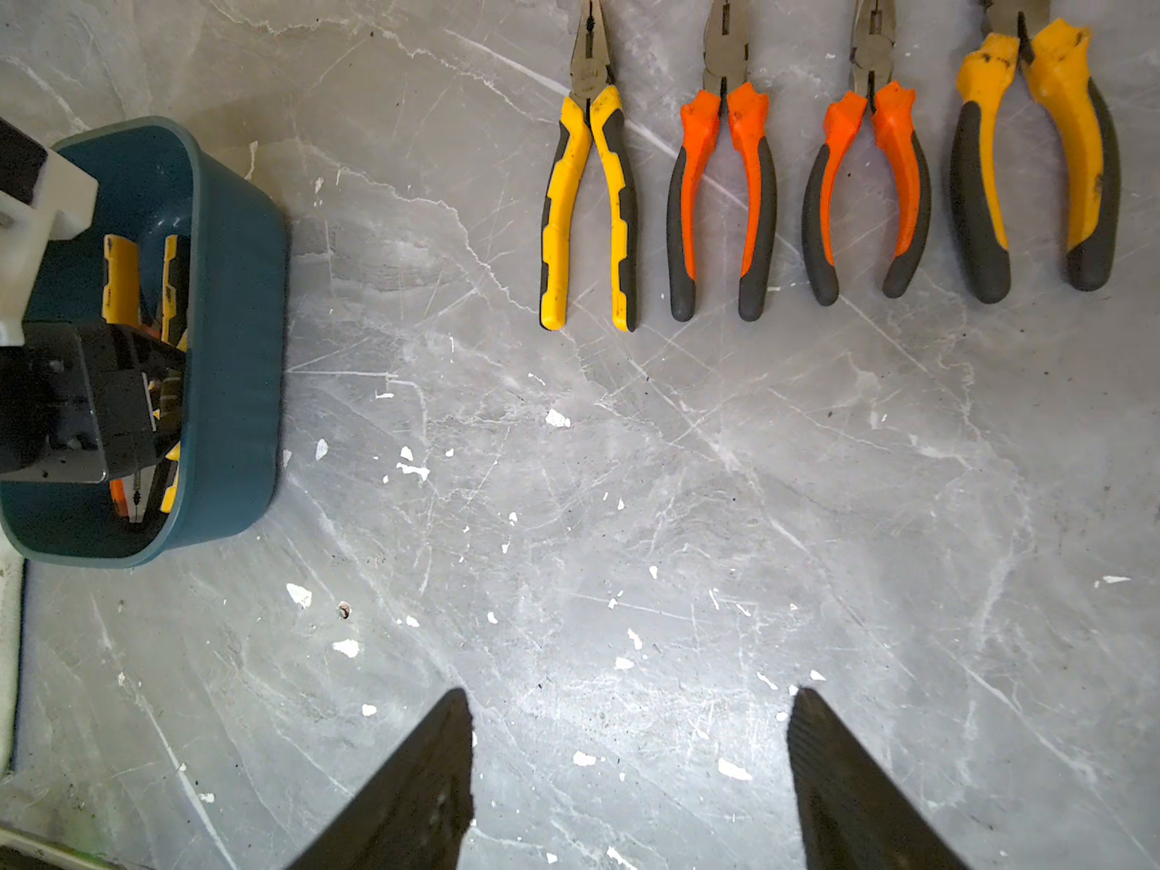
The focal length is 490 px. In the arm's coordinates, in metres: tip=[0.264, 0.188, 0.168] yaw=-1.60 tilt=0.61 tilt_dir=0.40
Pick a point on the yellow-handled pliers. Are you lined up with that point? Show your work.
Yellow-handled pliers: at (593, 101)
Going straight down, the gripper lands at: (710, 574)
Offset right in the picture ≈ -0.059 m
Offset up in the picture ≈ 0.235 m
Picture right, in the arm's axes = (cos(yaw), sin(yaw)) = (cos(-1.60), sin(-1.60)) = (-0.029, -1.000)
Picture up, in the arm's axes = (-sin(yaw), cos(yaw)) = (1.000, -0.029)
Move = offset right × picture right + offset up × picture up = -0.059 × (-0.029, -1.000) + 0.235 × (1.000, -0.029) = (0.237, 0.052) m
Goal = tip + move = (0.264, 0.188) + (0.237, 0.052) = (0.501, 0.240) m
Distance to move = √(0.237² + 0.052²) = 0.243 m
Lined up (within 0.02 m)? 0.243 ≥ 0.02, so no
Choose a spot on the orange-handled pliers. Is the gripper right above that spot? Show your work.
Orange-handled pliers: at (718, 88)
Going straight down, the gripper lands at: (710, 574)
Offset right in the picture ≈ 0.008 m
Offset up in the picture ≈ 0.228 m
Picture right, in the arm's axes = (cos(yaw), sin(yaw)) = (cos(-1.60), sin(-1.60)) = (-0.029, -1.000)
Picture up, in the arm's axes = (-sin(yaw), cos(yaw)) = (1.000, -0.029)
Move = offset right × picture right + offset up × picture up = 0.008 × (-0.029, -1.000) + 0.228 × (1.000, -0.029) = (0.228, -0.015) m
Goal = tip + move = (0.264, 0.188) + (0.228, -0.015) = (0.492, 0.173) m
Distance to move = √(0.228² + (-0.015)²) = 0.228 m
Lined up (within 0.02 m)? 0.228 ≥ 0.02, so no
